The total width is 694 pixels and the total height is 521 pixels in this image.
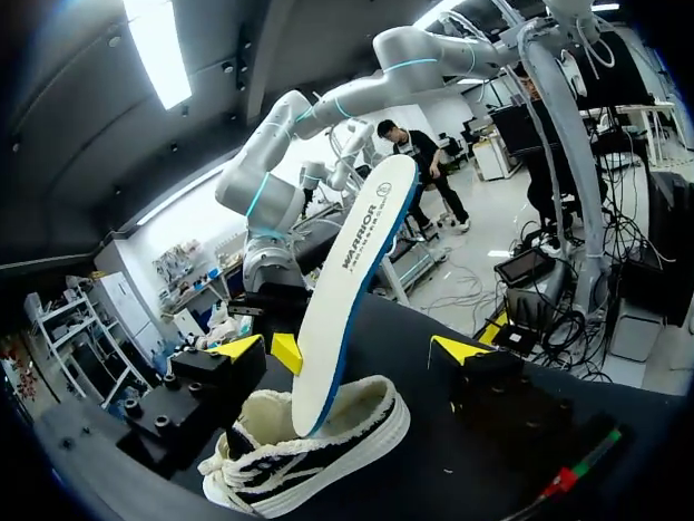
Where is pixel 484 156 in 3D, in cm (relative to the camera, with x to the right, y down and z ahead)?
(224.0, -168.9, 311.0)

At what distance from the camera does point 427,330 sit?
0.307 metres

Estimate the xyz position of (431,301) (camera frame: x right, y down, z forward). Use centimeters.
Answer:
(60.9, 29.8, 160.4)

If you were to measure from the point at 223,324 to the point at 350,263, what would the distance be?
4.720 feet

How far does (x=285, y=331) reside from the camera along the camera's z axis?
0.792 feet

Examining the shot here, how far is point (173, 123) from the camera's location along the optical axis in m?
2.550

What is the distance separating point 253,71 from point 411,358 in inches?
141.68

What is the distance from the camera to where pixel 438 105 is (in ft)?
16.789

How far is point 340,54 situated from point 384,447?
5.018 meters

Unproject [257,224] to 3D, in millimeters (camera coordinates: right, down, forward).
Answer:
(-168, -67, 418)

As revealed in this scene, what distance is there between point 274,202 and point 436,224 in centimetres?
269.9

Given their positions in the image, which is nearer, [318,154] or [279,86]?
[279,86]

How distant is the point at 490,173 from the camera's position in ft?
10.473

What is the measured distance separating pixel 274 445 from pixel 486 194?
3.582 metres

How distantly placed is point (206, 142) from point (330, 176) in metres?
3.880

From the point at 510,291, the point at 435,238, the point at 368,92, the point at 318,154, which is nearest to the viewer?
the point at 368,92

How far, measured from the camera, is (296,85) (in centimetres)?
374.1

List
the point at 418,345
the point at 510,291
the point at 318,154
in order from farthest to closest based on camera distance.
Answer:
the point at 318,154 > the point at 510,291 > the point at 418,345

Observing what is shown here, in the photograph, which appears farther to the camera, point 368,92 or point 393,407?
point 368,92

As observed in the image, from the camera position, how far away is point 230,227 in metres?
4.395

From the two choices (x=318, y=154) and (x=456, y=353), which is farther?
(x=318, y=154)

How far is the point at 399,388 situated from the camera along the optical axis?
0.243 m

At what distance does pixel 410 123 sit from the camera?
5.237m
